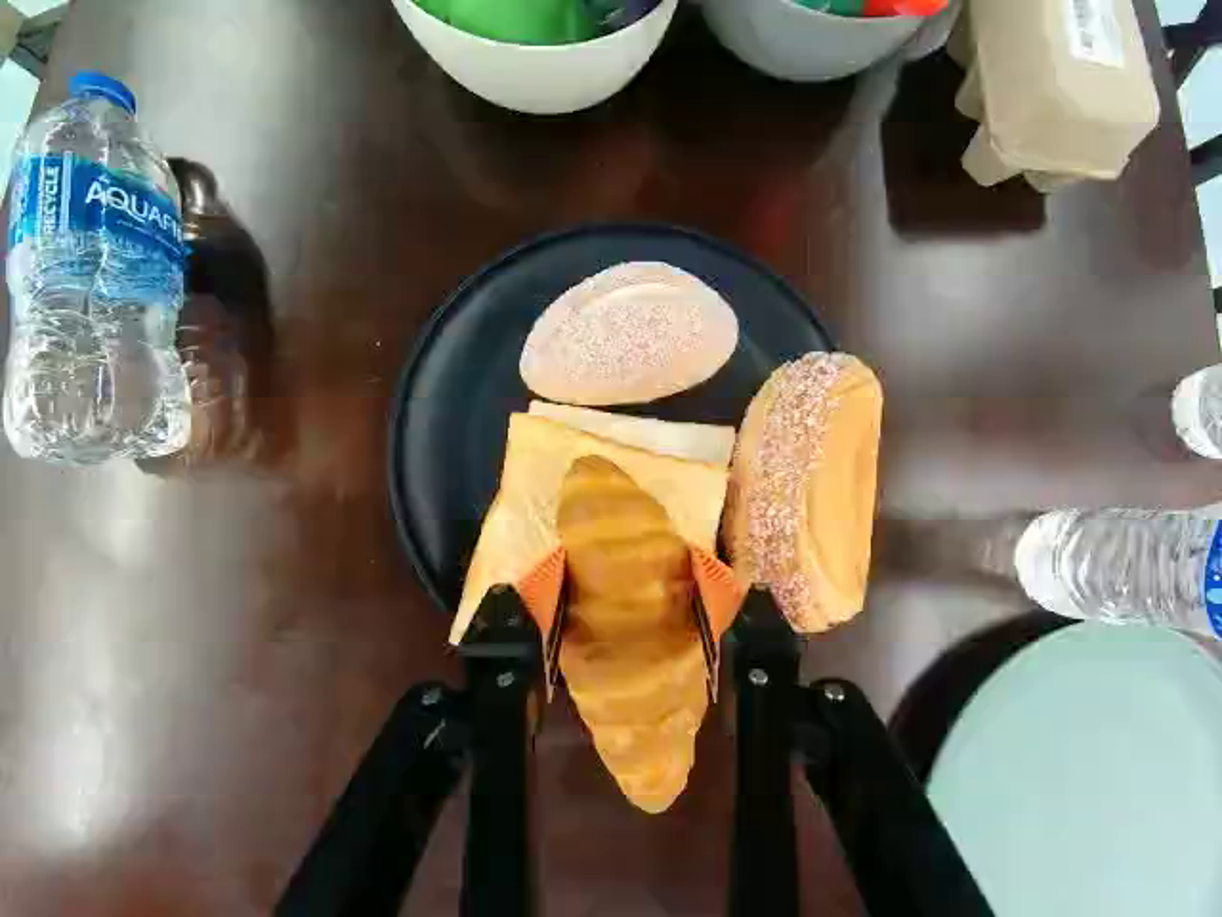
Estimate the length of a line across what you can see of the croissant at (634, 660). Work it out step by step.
Physical size ≈ 12.4 cm
Edge pixels: (634, 484), (634, 805)
Apparent size = 805 - 484 = 321 px
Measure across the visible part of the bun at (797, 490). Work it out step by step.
Physical size ≈ 7.0 cm
Edge pixels: (730, 484), (874, 498)
Apparent size = √((874 - 730)² + (498 - 484)²) = 145 px
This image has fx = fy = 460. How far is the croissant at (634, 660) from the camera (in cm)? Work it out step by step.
Distance = focal length · physical size / apparent size = 460 · 12.4 / 321 = 17.8 cm
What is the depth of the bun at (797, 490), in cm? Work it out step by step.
Distance = focal length · physical size / apparent size = 460 · 7.0 / 145 = 22.2 cm
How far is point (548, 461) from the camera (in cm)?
21.1
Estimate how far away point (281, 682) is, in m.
0.224
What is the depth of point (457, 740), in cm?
11.3
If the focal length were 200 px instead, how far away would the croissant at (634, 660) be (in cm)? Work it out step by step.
Distance = focal length · physical size / apparent size = 200 · 12.4 / 321 = 7.7 cm
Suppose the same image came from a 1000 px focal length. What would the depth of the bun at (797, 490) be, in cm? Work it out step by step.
Distance = focal length · physical size / apparent size = 1000 · 7.0 / 145 = 48.3 cm
